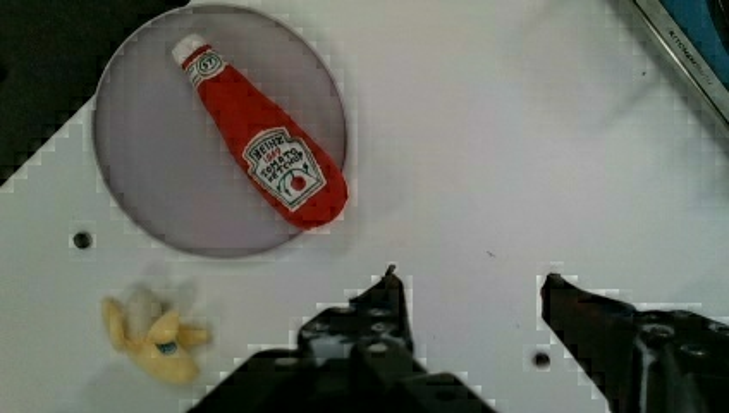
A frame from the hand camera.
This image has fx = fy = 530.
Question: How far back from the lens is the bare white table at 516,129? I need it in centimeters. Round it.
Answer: 53cm

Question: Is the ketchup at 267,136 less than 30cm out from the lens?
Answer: No

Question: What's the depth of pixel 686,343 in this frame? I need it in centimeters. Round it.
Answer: 12cm

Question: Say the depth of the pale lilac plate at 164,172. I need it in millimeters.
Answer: 508mm

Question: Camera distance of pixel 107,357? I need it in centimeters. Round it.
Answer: 53cm

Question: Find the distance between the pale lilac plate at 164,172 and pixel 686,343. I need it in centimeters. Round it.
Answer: 48cm

